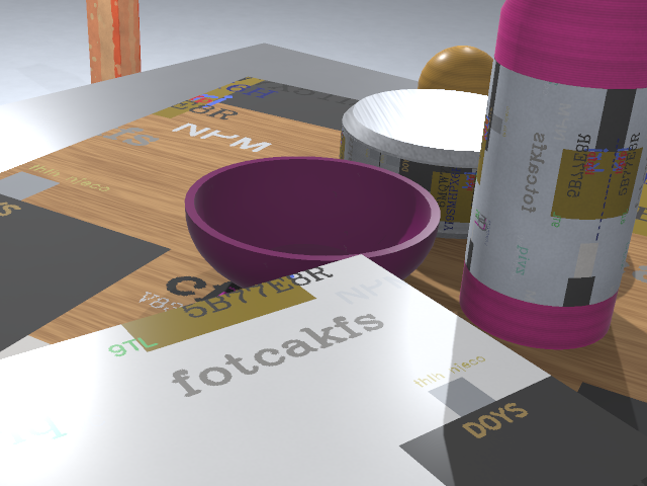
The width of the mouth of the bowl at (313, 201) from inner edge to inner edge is 7.6 centimetres.
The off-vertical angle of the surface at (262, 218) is 48°.
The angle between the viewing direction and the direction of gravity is 64°.
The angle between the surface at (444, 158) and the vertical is 44°.
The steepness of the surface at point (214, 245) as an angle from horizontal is 86°.
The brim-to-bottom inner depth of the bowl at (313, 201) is 2.5 centimetres.
